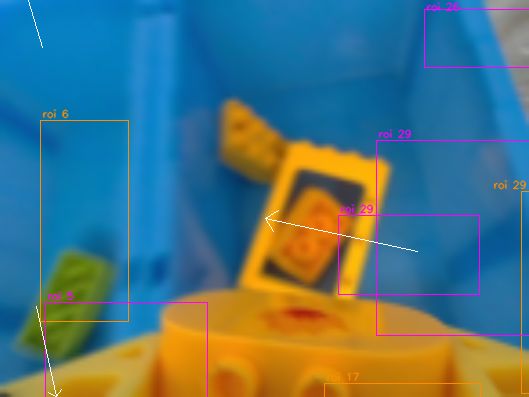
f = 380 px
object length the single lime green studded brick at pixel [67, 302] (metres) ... 0.070
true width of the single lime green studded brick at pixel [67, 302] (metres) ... 0.039
